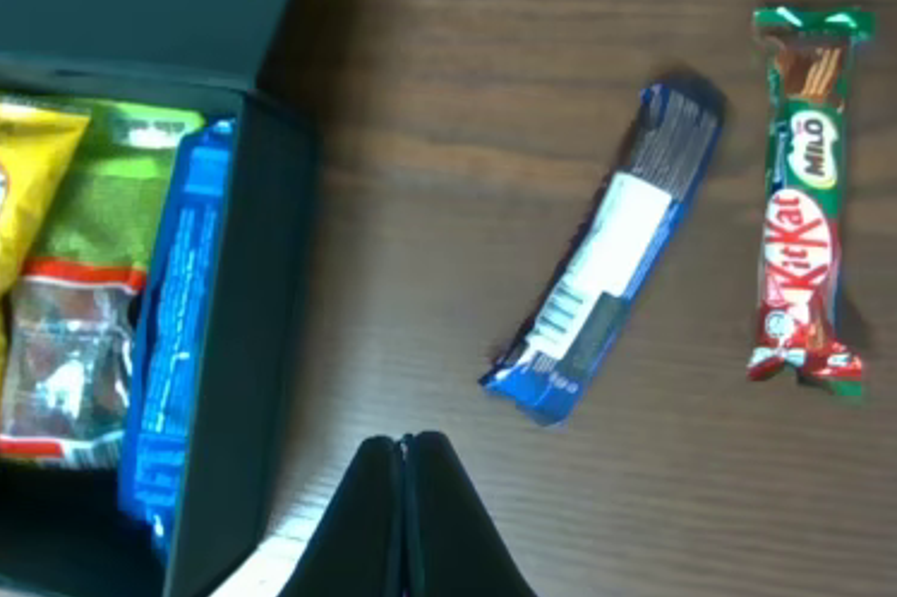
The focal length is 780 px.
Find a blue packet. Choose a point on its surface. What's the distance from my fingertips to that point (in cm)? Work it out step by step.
Where the fingertips would meet: pixel (391, 495), depth ≈ 9.5 cm
Blue packet: pixel (540, 372), depth ≈ 28.9 cm
Ahead = object depth − fingertip depth = 28.9 − 9.5 = 19.4 cm
Right of the fingertips ≈ 5.5 cm
Down from the fingertips ≈ 2.6 cm
Straight-line distance = √(ahead² + right² + down²) = √(19.4² + 5.5² + 2.6²) = 20.3 cm
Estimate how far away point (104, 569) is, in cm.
27.8
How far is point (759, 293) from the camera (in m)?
0.297
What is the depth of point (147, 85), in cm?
27.3
